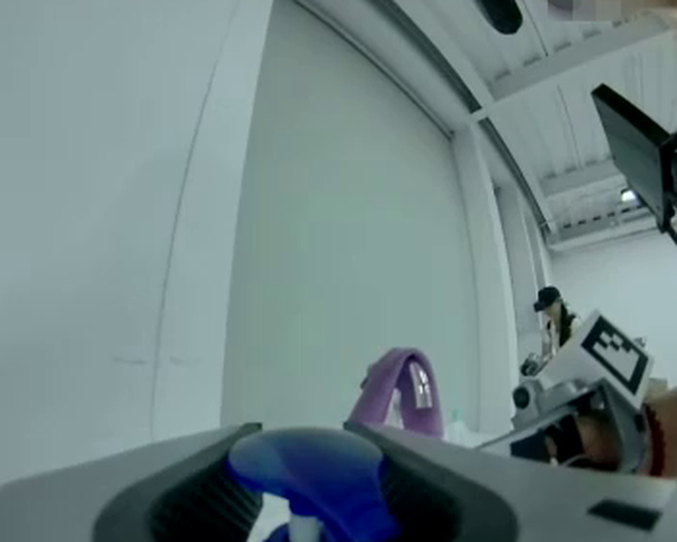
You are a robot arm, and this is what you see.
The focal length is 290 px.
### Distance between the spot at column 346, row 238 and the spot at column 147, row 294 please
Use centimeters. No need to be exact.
Approximately 66 cm.

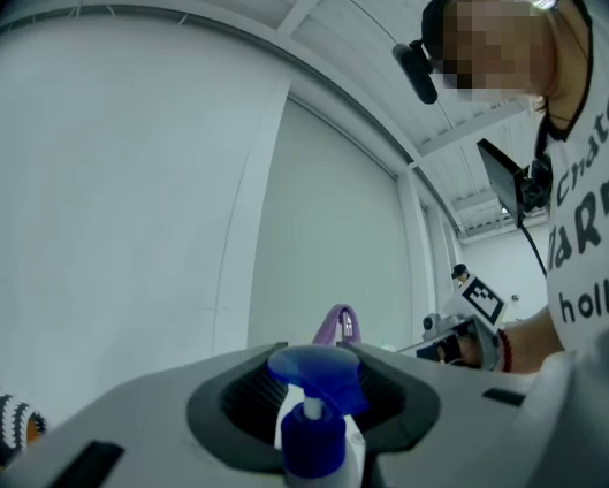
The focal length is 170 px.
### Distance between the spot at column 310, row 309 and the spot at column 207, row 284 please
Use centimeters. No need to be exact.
Approximately 51 cm.

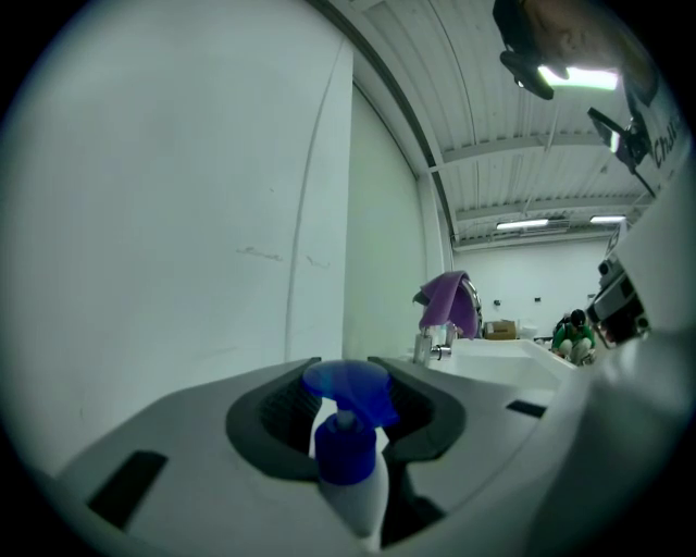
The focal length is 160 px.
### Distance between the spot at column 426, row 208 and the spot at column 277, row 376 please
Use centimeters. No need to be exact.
Approximately 205 cm.

